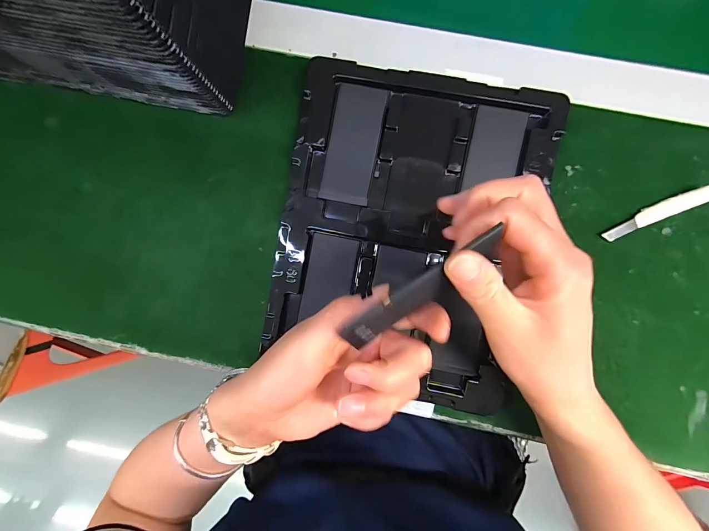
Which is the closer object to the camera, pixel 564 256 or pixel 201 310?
pixel 564 256

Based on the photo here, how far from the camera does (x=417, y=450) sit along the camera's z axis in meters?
0.316

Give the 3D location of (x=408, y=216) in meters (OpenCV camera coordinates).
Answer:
(0.047, -0.043, 0.276)

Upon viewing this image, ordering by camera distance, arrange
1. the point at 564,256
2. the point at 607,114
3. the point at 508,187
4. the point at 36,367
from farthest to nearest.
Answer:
the point at 36,367
the point at 607,114
the point at 508,187
the point at 564,256

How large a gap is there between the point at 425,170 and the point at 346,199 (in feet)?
0.237

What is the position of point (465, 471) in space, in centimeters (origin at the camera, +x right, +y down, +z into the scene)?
(11.5, 21.2, 32.4)

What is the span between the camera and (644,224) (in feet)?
0.874

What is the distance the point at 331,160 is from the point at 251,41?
130 mm

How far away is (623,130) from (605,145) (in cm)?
2.0

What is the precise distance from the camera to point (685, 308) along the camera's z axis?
273 millimetres

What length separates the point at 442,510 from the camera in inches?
10.41

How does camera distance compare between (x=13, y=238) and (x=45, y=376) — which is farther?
(x=45, y=376)

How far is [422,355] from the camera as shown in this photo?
0.182 metres

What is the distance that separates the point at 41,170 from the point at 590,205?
1.620 feet

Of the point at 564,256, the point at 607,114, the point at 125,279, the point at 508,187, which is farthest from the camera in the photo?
the point at 125,279

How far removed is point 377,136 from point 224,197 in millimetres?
153

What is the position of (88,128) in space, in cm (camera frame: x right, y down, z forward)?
(-25.0, -12.9, 29.5)

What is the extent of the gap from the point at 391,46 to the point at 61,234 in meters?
0.353

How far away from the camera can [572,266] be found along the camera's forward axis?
6.07 inches

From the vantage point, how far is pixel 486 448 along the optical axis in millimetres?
351

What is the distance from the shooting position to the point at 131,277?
0.992 feet

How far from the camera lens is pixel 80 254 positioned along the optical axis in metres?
0.300

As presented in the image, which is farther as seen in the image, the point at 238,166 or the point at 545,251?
the point at 238,166
